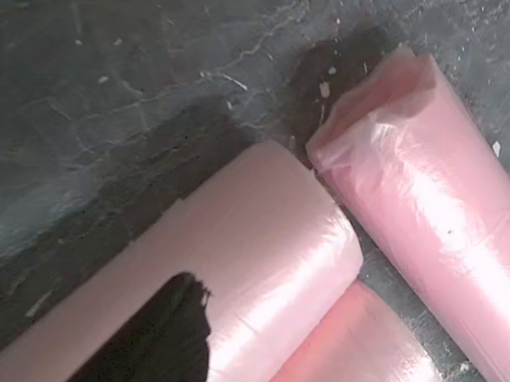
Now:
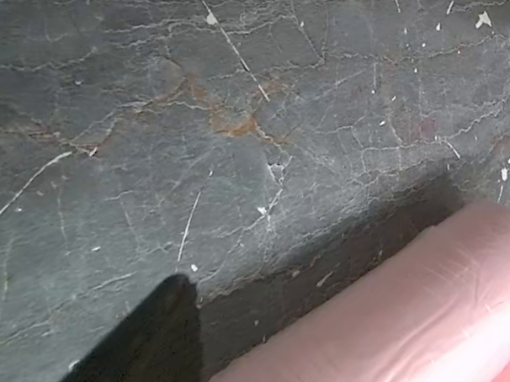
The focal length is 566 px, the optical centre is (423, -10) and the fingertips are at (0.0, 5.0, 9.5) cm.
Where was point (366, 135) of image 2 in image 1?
[77, 102]
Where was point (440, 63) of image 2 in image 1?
out of view
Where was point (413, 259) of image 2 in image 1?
[149, 250]
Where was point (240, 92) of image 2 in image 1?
out of view
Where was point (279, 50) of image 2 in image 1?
out of view
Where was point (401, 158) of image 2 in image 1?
[144, 116]
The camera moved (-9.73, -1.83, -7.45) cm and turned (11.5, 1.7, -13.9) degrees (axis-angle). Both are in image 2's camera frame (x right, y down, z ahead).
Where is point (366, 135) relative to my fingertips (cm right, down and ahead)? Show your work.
In image 1: (77, 102)
Lens distortion: small
Without the rotation = (77, 102) rotated by (-11.5, -1.7, 13.9) degrees = (4, 132)
Shift in x = 4 − 366 = -362 px
Pixels from centre = 4 − 423 = -419 px
Depth = (focal length × move right − pixels from centre × move ahead) / shift = (566 × (-9.73) − (-419) × (-7.45)) / (-362) = (-5507.18 − 3121.55) / (-362) = -8628.73 / (-362) = 23.8 cm
Right of the camera ≈ -2.4 cm
Down from the camera ≈ 5.7 cm
From the fingertips = (right, down, depth) − fingertips = (-2.4, 5.7, 23.8) − (0.0, 5.0, 9.5) = (-2.4, 0.7, 14.3) cm
Between the fingers? no
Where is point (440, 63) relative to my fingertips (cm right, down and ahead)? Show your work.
In image 1: out of view, so can't triangulate
Estimated depth ≈ 27.2 cm
Right of the camera ≈ 0.8 cm
Down from the camera ≈ 3.3 cm
From the fingertips = (right, down, depth) − fingertips = (0.8, 3.3, 27.2) − (0.0, 5.0, 9.5) = (0.8, -1.7, 17.7) cm
Between the fingers? no
